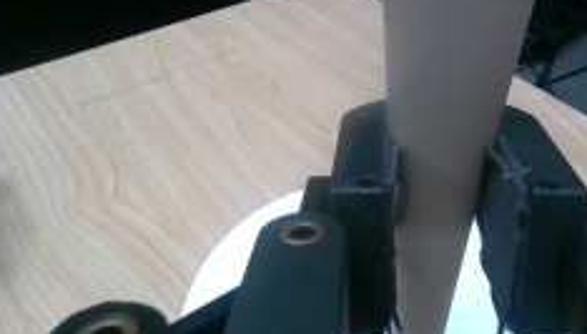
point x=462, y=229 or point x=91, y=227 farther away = point x=91, y=227
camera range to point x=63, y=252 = 36.9 cm
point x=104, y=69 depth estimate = 51.9 cm
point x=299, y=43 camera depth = 54.9 cm
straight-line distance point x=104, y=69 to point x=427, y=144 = 48.3 cm
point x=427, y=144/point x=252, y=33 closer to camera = point x=427, y=144
